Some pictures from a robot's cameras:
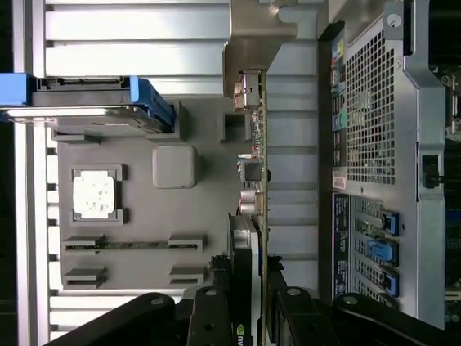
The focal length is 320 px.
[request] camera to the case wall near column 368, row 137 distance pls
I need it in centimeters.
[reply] 25.8 cm
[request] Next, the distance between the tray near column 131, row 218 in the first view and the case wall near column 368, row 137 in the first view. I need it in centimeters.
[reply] 25.3 cm
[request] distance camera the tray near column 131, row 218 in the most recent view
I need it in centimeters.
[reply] 35.4 cm
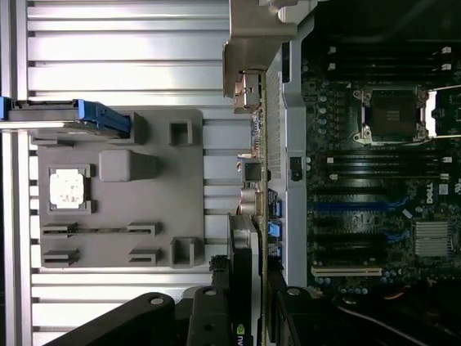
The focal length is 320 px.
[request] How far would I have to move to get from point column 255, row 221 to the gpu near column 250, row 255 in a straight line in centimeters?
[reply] 2.2 cm
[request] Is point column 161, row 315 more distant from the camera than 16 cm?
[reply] No
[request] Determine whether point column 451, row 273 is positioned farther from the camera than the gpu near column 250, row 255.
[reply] Yes
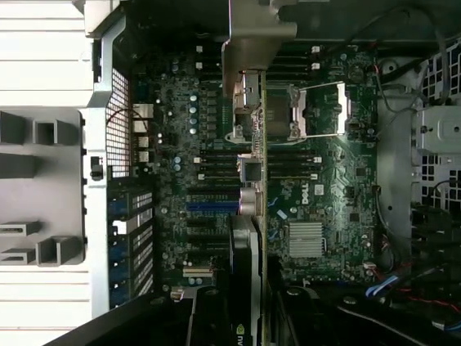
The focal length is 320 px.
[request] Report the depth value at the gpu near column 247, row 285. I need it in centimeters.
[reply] 13.0 cm
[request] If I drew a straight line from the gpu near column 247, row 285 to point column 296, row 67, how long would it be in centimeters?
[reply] 33.7 cm
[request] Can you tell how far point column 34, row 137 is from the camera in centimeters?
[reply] 38.3 cm
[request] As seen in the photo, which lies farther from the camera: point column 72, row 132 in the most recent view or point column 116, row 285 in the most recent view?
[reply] Point column 72, row 132 in the most recent view
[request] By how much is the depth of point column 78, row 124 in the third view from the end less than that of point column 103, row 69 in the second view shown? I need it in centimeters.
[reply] 18.5 cm
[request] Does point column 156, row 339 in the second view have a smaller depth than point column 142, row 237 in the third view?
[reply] Yes
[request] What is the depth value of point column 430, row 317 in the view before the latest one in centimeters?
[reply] 34.8 cm
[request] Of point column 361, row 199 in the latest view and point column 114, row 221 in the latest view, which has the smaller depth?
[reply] Point column 114, row 221 in the latest view
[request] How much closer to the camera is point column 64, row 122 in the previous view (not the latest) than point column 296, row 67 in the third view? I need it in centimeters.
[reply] 13.0 cm
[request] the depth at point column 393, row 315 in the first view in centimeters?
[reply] 9.4 cm
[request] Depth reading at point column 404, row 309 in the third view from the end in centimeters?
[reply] 20.5 cm
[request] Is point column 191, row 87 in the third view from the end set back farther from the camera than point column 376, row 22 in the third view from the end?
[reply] Yes
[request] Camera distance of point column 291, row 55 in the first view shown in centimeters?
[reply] 35.6 cm
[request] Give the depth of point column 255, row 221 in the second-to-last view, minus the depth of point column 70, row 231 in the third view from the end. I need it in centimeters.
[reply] -19.9 cm
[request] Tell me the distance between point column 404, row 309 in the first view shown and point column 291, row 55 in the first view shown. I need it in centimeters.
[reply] 26.8 cm
